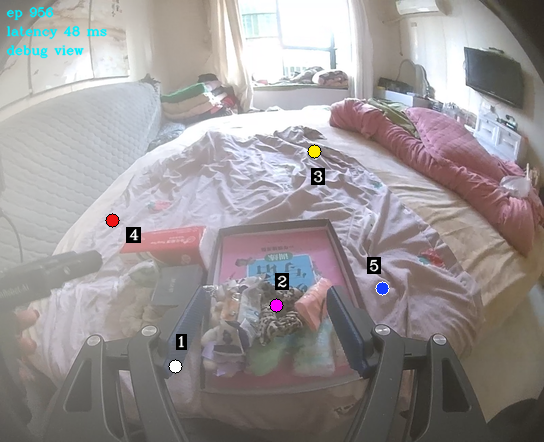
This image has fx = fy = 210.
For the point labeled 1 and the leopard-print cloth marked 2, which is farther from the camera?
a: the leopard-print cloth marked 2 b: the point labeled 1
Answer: a: the leopard-print cloth marked 2
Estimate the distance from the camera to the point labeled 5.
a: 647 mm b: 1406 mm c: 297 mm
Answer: c: 297 mm
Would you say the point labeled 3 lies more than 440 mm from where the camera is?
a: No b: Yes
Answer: b: Yes
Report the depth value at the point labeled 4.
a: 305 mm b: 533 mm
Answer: b: 533 mm
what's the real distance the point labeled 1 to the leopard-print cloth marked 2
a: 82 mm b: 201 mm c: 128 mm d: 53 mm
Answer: b: 201 mm
